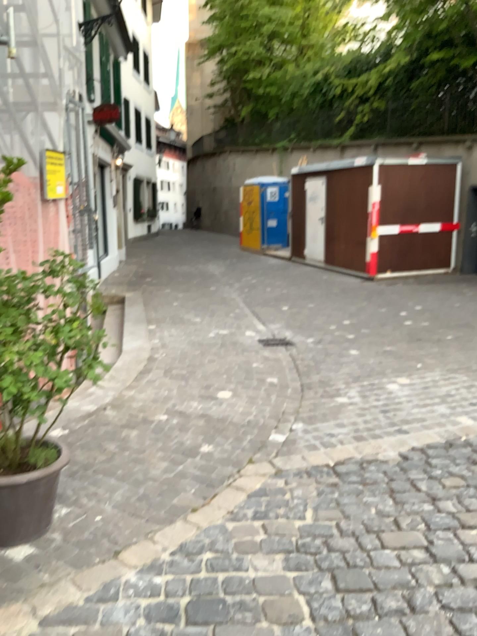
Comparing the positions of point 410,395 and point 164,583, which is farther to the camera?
point 410,395

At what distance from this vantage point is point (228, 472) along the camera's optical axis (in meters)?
3.19

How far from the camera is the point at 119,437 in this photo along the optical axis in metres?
3.59

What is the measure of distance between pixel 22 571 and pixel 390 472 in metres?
2.05

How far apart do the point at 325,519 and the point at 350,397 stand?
1842 mm

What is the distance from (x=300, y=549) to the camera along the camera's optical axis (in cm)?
246

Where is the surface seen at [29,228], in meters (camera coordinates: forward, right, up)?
(4.34, -1.69, 0.71)

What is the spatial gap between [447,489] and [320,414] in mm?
1238

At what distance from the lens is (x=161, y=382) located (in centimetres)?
468

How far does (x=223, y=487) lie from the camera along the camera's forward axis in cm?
302

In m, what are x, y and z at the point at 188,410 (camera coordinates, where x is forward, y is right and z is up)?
(4.10, -0.39, -0.72)

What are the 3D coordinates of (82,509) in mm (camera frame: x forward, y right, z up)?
(2711, -796, -976)

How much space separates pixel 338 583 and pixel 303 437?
149 centimetres

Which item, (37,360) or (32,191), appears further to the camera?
(32,191)

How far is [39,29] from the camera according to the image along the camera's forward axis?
444 centimetres

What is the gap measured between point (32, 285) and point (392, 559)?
6.53 ft

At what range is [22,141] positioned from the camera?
162 inches

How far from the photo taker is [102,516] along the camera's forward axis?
266 cm

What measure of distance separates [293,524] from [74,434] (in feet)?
5.58

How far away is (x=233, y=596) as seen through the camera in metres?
2.13
